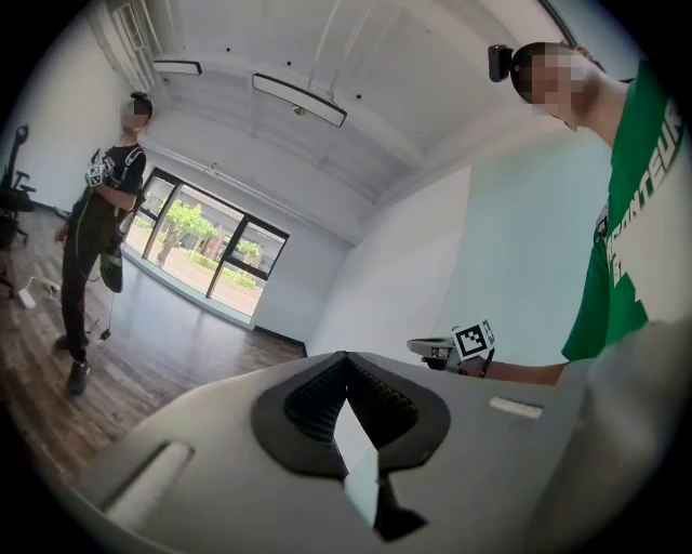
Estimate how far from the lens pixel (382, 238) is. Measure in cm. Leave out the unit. 202
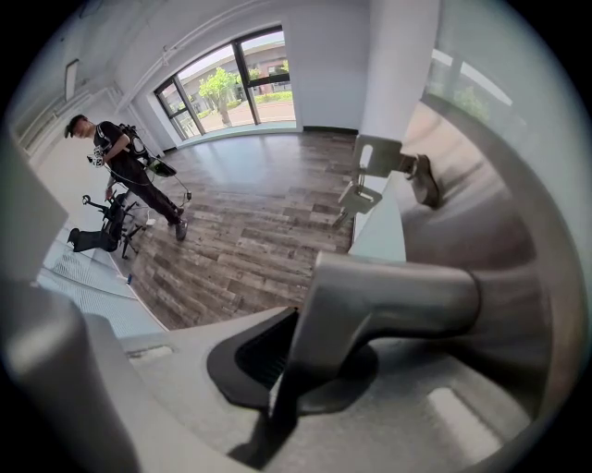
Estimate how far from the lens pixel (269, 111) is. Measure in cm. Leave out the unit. 201
